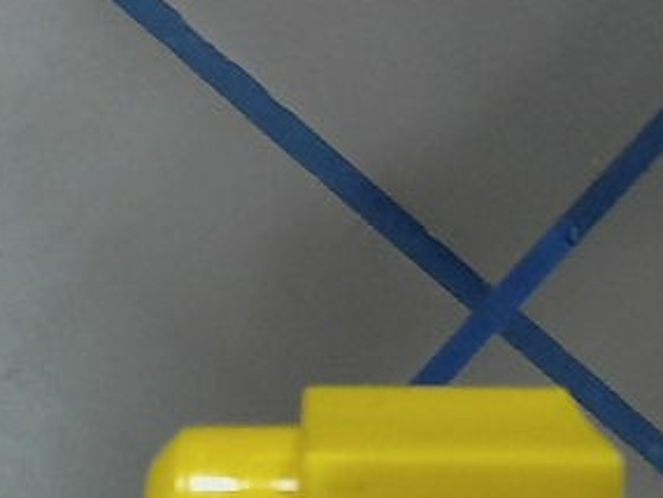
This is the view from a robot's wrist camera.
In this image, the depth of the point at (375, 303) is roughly 340 millimetres.
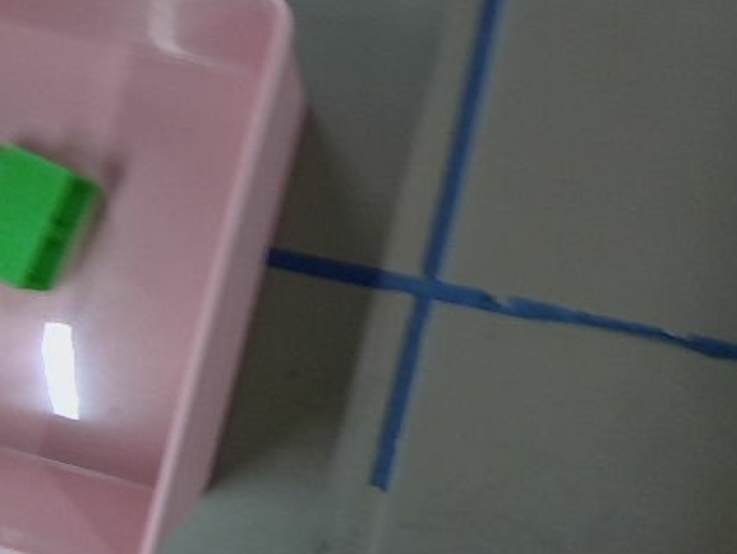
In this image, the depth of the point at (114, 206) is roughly 413 millimetres.
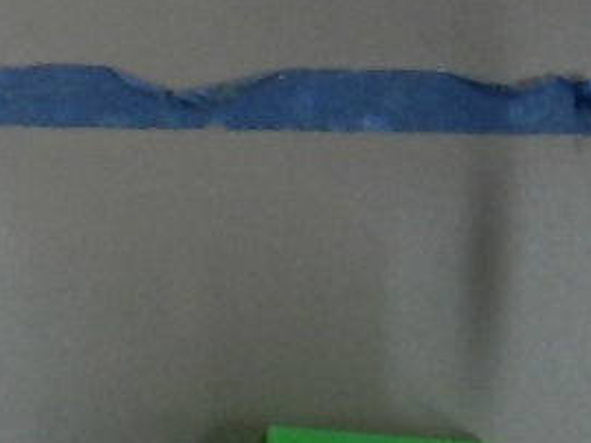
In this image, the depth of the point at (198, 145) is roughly 168 millimetres.
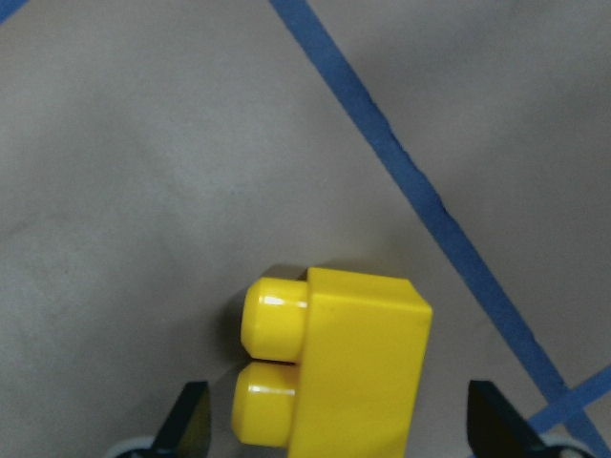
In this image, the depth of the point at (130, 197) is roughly 157 millimetres.
